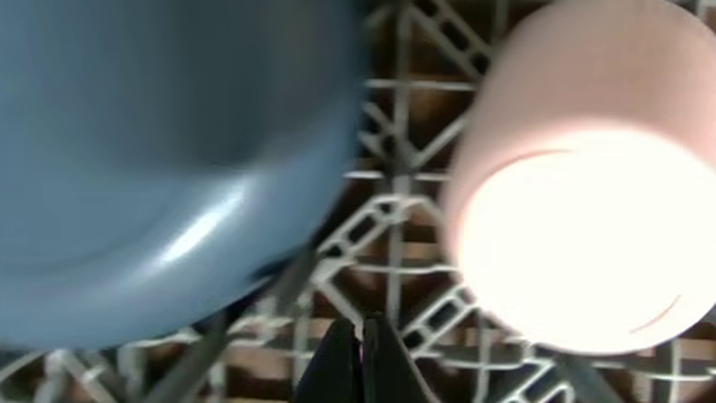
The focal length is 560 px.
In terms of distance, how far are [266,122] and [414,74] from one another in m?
0.10

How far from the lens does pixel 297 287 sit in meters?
0.20

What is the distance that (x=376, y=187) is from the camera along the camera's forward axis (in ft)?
0.77

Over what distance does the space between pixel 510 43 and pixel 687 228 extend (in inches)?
3.10

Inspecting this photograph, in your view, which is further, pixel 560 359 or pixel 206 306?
pixel 560 359

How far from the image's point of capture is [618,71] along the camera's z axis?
126 mm

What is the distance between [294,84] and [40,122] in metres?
0.07

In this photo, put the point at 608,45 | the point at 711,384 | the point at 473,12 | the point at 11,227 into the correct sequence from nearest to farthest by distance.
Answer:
1. the point at 608,45
2. the point at 11,227
3. the point at 473,12
4. the point at 711,384

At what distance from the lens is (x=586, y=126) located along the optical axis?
114 millimetres

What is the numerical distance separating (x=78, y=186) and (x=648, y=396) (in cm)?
24.1

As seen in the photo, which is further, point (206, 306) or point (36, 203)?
point (206, 306)

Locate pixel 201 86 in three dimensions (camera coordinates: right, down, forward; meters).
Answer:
(-0.043, -0.032, 0.150)

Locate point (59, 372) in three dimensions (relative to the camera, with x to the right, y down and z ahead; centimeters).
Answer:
(-13.4, 7.7, 25.2)

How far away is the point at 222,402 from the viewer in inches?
10.25

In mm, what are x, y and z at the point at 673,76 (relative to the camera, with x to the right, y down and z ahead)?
(72, -29, 126)

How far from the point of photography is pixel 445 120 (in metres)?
0.23

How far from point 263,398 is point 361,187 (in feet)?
0.36

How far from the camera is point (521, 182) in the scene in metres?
0.12

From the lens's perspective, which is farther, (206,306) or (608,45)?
(206,306)

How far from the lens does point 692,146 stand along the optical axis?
11.3 cm

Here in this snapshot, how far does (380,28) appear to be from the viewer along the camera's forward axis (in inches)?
9.06

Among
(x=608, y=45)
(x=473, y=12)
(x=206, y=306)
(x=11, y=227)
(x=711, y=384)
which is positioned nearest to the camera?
(x=608, y=45)

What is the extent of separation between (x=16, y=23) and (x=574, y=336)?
0.526 feet
